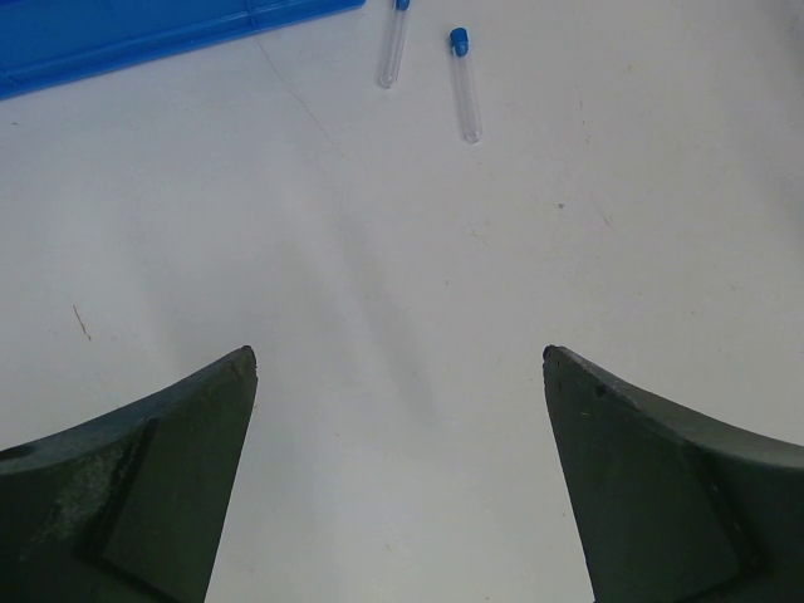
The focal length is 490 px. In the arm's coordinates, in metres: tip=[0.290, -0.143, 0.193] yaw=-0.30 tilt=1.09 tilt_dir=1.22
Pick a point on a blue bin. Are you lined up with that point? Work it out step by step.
Blue bin: at (54, 40)
Going straight down, the gripper lands at: (379, 387)
Offset right in the picture ≈ -0.204 m
Offset up in the picture ≈ 0.211 m
Picture right, in the arm's axes = (cos(yaw), sin(yaw)) = (cos(-0.30), sin(-0.30)) = (0.955, -0.296)
Picture up, in the arm's axes = (-sin(yaw), cos(yaw)) = (0.296, 0.955)
Move = offset right × picture right + offset up × picture up = -0.204 × (0.955, -0.296) + 0.211 × (0.296, 0.955) = (-0.132, 0.262) m
New position = tip + move = (0.290, -0.143) + (-0.132, 0.262) = (0.158, 0.119) m
Length of the move = √((-0.132)² + 0.262²) = 0.293 m
Lined up (within 0.02 m)? 0.293 ≥ 0.02, so no
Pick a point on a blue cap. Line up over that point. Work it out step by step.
Blue cap: at (459, 38)
Going straight down, the gripper lands at: (379, 387)
Offset right in the picture ≈ 0.058 m
Offset up in the picture ≈ 0.256 m
Picture right, in the arm's axes = (cos(yaw), sin(yaw)) = (cos(-0.30), sin(-0.30)) = (0.955, -0.296)
Picture up, in the arm's axes = (-sin(yaw), cos(yaw)) = (0.296, 0.955)
Move = offset right × picture right + offset up × picture up = 0.058 × (0.955, -0.296) + 0.256 × (0.296, 0.955) = (0.131, 0.227) m
New position = tip + move = (0.290, -0.143) + (0.131, 0.227) = (0.421, 0.084) m
Length of the move = √(0.131² + 0.227²) = 0.262 m
Lined up before moving (within 0.02 m)? 0.262 ≥ 0.02, so no
